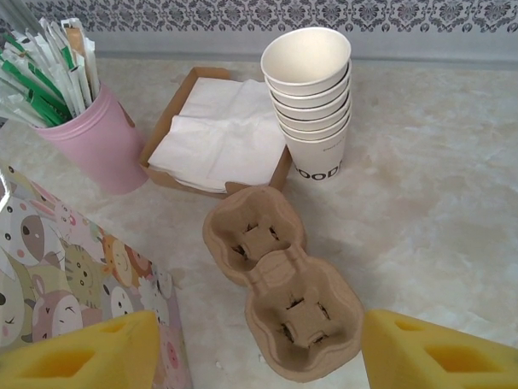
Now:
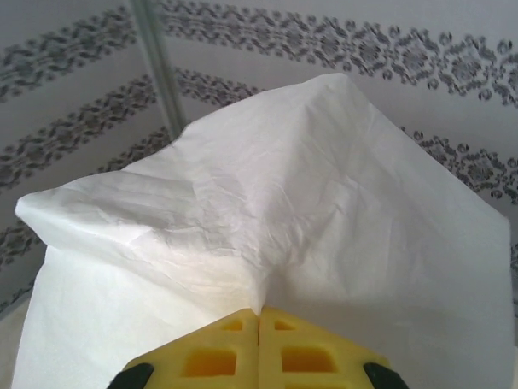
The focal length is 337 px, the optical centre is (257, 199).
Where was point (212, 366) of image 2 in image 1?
on the gripper
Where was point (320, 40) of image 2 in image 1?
out of view
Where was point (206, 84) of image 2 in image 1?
out of view
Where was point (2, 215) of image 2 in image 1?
out of view
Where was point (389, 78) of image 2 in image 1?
out of view
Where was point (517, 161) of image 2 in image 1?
out of view
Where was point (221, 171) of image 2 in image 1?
out of view
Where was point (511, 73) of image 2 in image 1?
out of view
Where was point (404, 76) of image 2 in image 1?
out of view
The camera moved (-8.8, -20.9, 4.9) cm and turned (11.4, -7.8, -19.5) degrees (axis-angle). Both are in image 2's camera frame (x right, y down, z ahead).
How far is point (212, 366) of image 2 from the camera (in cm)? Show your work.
In image 1: it moves with the camera, so can't triangulate
Estimated depth: about 7.2 cm
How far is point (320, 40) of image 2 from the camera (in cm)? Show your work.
In image 1: out of view, so can't triangulate
Estimated depth: about 48.6 cm
